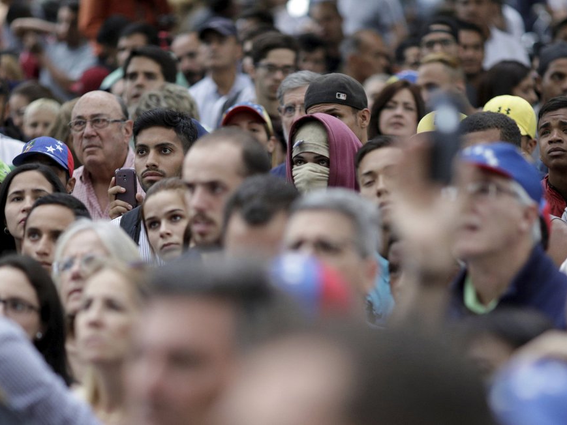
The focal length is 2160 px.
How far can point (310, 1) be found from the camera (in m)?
26.2

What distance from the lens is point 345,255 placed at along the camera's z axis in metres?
7.05

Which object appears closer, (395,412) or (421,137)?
(395,412)

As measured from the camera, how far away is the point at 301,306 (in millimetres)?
3029

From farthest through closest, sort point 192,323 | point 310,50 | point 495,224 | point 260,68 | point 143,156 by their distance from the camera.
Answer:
point 310,50 → point 260,68 → point 143,156 → point 495,224 → point 192,323

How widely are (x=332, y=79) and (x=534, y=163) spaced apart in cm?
210

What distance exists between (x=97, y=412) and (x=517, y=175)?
1.61m

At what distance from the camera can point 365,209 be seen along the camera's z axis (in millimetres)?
7234

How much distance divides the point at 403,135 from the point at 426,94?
209 cm

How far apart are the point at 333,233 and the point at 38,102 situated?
10967 mm

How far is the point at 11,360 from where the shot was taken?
5899mm

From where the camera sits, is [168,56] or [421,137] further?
[168,56]

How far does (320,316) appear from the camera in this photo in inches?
109

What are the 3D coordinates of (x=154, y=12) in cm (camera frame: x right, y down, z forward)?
(-145, -226, 2441)

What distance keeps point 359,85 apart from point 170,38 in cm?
917

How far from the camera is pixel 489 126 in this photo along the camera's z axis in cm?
1153

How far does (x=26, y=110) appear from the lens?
58.4 feet

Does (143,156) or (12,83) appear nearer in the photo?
(143,156)

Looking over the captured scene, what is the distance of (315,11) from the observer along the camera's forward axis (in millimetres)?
23156

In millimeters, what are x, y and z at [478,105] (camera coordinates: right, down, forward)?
(1520, -831, 16859)

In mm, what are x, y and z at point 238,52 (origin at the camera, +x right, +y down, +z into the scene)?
(-407, -1447, 19547)

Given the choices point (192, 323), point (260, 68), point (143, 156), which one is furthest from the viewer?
point (260, 68)

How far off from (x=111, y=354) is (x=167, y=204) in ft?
11.6
